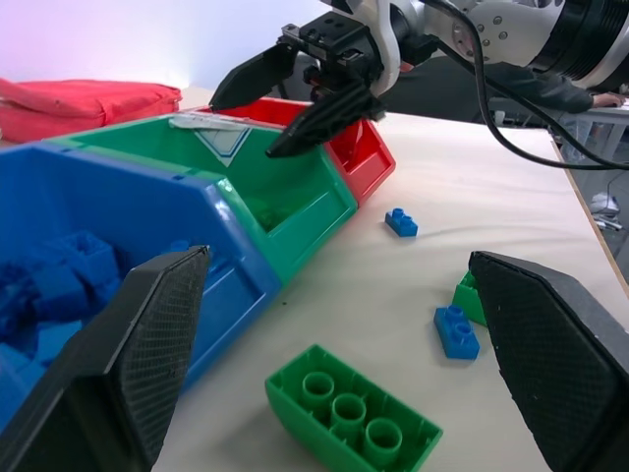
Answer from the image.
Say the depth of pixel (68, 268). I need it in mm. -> 219
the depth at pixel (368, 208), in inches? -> 14.7
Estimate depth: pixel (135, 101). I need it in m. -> 0.494
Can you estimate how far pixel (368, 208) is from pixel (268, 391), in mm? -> 245
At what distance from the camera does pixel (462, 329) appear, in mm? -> 214
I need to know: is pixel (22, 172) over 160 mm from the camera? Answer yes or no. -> Yes
